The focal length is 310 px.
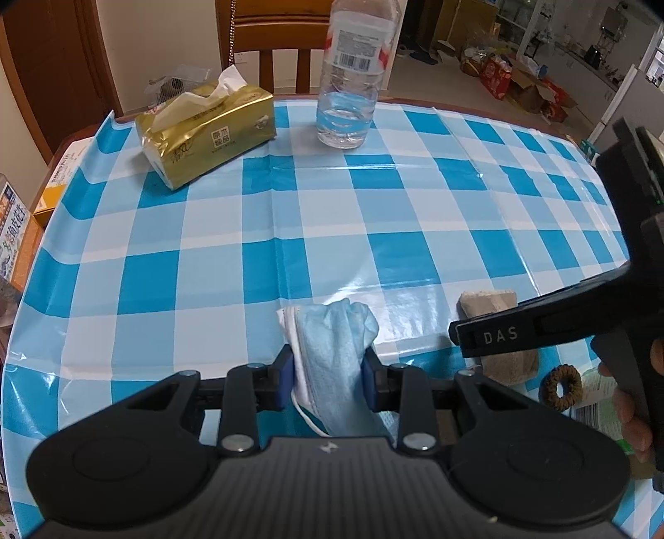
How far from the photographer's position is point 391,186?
308 millimetres

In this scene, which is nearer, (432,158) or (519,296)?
(519,296)

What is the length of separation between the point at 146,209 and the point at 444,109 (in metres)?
0.449

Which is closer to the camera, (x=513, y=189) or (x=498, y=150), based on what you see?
(x=513, y=189)

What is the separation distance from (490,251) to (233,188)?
264 mm

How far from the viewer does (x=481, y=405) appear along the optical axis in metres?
0.069

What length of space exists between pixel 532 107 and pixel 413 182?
3.168 m

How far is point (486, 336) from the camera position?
0.150m

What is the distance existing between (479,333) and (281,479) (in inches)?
5.51

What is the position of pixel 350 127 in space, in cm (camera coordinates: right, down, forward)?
(2.4, -16.2, 30.2)

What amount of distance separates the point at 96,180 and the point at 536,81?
3.470 m

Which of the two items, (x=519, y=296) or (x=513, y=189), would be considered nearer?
(x=519, y=296)

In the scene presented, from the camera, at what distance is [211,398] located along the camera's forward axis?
91 millimetres

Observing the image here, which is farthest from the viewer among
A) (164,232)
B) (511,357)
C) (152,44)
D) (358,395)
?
(152,44)

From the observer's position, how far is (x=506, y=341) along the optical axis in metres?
0.139

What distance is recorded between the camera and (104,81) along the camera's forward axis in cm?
118.4

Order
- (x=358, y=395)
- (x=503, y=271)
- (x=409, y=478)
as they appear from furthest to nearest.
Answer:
1. (x=503, y=271)
2. (x=358, y=395)
3. (x=409, y=478)

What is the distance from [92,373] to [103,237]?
13.4cm

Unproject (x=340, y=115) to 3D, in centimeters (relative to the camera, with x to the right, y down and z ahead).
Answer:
(1.2, -16.9, 28.9)

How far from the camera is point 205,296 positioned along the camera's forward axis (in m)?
0.227

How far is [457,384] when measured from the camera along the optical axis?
88 millimetres

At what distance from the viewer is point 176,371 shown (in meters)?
0.196

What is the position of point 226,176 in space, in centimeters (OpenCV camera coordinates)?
(-10.4, -10.5, 29.1)
